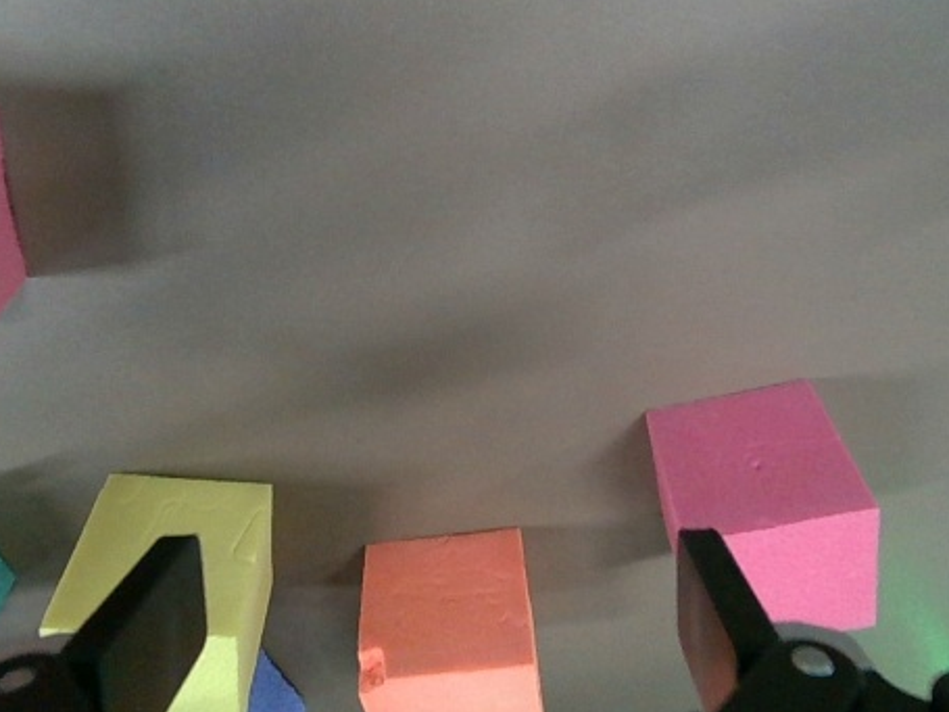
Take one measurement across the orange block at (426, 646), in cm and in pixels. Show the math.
True size ≈ 6.2 cm
Edge pixels: (359, 654), (535, 635)
Size in pixels = √((535 - 359)² + (654 - 635)²) = 177 px
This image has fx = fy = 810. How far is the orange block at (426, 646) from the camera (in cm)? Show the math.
Depth = focal length × true size / size in pixels = 810 × 6.2 / 177 = 28.4 cm
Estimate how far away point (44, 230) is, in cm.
24.6
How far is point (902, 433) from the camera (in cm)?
30.5
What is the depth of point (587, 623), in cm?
35.5
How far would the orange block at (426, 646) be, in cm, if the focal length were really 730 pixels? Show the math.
Depth = focal length × true size / size in pixels = 730 × 6.2 / 177 = 25.6 cm
